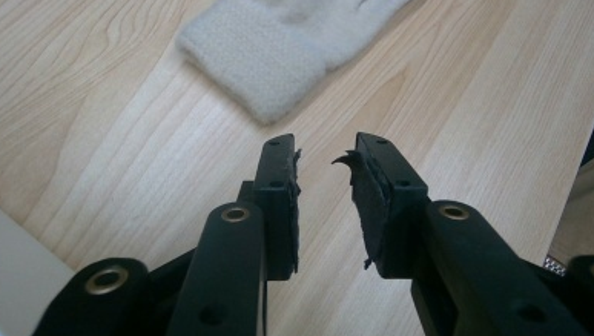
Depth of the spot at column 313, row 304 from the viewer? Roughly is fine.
Close to 6 inches.
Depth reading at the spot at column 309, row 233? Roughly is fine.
Around 7 inches.
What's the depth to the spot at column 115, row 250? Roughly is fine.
Around 6 inches.
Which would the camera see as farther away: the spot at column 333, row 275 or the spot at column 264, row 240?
The spot at column 333, row 275, by depth.
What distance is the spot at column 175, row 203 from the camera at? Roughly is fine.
I'd estimate 7 inches.
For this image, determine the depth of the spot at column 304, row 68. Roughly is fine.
Somewhere near 8 inches.
